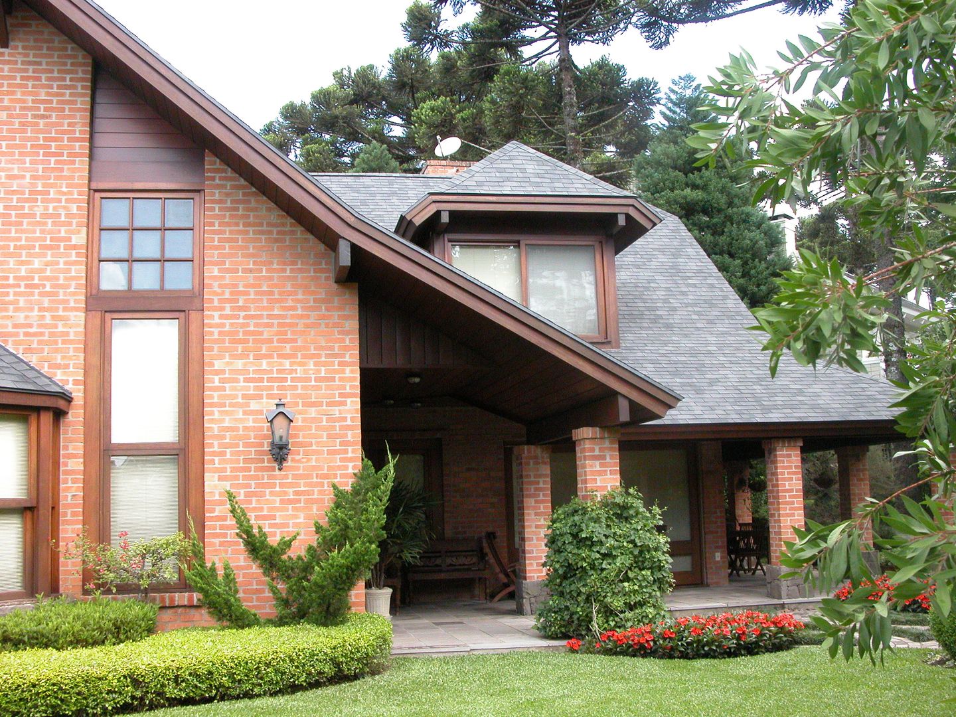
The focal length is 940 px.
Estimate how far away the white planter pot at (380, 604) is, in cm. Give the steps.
Endpoints: (386, 587), (386, 618)
Actual span: about 34.9 cm
Apparent span = 618 - 587 = 31 px
Depth = focal length * actual span / apparent span = 940 * 34.9 / 31 = 1058.3 cm
